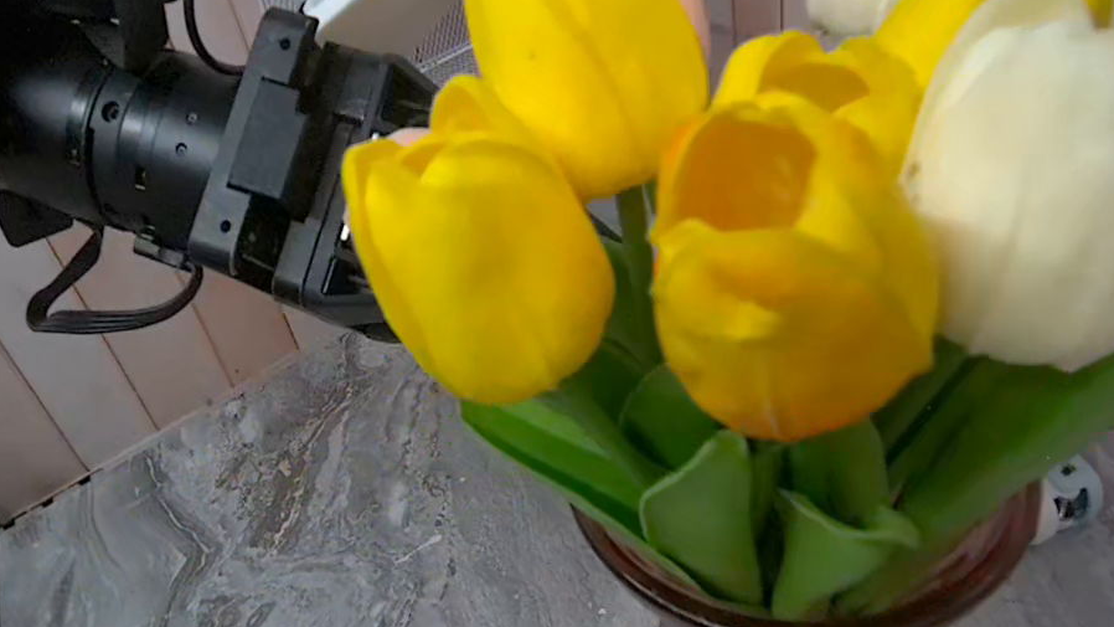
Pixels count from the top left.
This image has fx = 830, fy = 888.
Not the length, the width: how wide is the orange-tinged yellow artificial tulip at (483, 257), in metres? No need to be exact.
0.03 m
